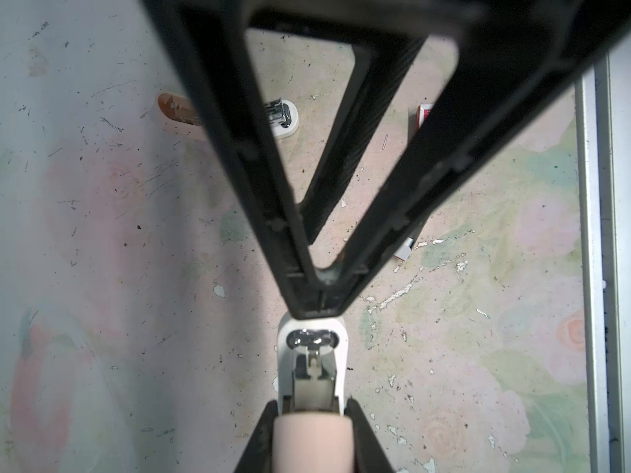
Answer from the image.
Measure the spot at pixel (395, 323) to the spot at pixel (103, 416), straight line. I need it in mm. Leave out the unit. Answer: 304
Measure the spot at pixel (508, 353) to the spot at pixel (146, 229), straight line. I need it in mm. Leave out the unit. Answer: 343
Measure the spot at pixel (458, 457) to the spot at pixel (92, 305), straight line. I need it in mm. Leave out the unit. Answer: 369
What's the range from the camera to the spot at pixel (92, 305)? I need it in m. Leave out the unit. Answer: 0.259
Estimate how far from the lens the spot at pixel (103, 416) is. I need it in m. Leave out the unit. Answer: 0.253
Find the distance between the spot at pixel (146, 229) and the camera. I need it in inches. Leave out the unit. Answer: 10.1
